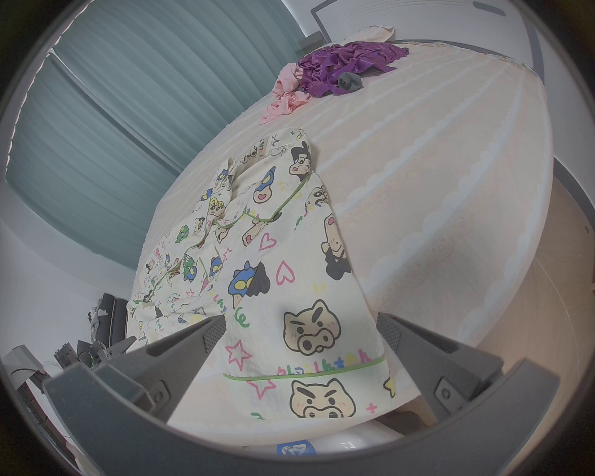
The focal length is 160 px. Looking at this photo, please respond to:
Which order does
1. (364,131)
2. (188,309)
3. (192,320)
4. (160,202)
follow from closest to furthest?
(192,320) < (188,309) < (364,131) < (160,202)

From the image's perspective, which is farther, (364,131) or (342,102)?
(342,102)

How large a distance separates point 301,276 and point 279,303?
31 millimetres

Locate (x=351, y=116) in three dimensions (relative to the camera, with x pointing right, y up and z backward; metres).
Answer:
(0.098, 0.219, -0.238)

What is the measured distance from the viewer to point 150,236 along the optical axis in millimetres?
691

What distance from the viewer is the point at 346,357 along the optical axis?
0.314 feet

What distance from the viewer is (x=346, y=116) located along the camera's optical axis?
0.245 meters

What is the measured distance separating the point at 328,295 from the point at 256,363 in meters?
0.089

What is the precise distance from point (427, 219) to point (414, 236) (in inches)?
0.82

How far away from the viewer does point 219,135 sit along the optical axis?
867 mm

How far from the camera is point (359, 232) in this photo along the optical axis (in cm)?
14.2

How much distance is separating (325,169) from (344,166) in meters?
0.026

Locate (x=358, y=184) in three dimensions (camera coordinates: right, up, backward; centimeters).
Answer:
(6.8, 6.0, -16.7)

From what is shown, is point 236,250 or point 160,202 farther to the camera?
point 160,202

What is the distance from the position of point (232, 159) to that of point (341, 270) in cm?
39.9

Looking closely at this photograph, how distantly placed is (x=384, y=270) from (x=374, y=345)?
0.186 ft

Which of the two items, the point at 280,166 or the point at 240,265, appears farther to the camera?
the point at 280,166

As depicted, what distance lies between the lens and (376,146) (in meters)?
0.179

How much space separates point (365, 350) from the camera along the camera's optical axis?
0.093 metres

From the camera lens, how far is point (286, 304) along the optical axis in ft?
0.448

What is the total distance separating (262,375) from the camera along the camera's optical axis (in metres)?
0.109

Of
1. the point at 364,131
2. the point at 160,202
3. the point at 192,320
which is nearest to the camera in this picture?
the point at 192,320

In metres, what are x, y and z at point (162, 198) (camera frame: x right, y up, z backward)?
(-1.069, 0.313, -1.025)
